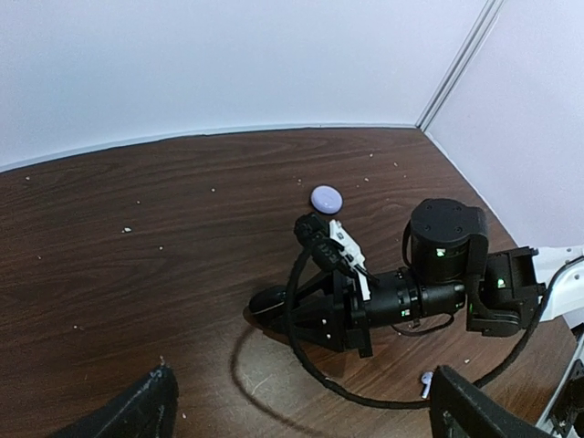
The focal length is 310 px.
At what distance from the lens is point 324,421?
0.937ft

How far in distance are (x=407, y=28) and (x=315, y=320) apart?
0.610 m

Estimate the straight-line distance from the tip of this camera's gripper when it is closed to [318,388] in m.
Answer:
0.249

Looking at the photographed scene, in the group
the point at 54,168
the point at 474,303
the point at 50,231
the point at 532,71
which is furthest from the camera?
the point at 532,71

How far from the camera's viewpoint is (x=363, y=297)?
273mm

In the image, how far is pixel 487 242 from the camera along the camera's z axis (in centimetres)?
22.1

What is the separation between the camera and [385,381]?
331 millimetres

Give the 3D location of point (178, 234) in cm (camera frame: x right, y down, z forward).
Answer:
(-15.7, 0.9, 37.6)

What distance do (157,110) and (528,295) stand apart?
56.5cm

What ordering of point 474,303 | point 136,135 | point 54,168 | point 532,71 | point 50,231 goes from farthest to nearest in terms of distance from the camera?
point 532,71 → point 136,135 → point 54,168 → point 50,231 → point 474,303

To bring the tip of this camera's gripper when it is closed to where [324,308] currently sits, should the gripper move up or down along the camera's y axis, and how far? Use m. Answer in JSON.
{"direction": "down", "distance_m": 0.022}

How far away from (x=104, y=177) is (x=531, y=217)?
88.7cm

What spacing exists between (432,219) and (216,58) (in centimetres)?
40.5

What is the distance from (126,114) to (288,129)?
310mm

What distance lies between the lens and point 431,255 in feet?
0.777

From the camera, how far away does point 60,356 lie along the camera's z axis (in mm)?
238

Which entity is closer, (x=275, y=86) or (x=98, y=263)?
(x=98, y=263)

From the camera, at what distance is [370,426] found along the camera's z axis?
29.2 centimetres

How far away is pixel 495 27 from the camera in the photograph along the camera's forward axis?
55.8 centimetres

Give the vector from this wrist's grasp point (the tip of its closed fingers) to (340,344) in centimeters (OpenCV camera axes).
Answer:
(3.8, 6.0, 19.0)

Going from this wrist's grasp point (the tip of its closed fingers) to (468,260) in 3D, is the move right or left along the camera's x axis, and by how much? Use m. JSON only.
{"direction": "right", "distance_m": 0.143}

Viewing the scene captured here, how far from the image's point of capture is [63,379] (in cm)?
22.6

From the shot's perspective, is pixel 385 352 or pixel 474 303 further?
pixel 385 352

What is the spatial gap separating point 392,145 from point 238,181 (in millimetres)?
393

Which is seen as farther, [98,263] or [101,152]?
[101,152]

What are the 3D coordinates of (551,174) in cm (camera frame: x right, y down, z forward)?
(58.4, -12.4, 54.3)

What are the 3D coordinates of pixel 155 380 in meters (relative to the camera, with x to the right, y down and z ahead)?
(-0.045, 0.047, 0.081)
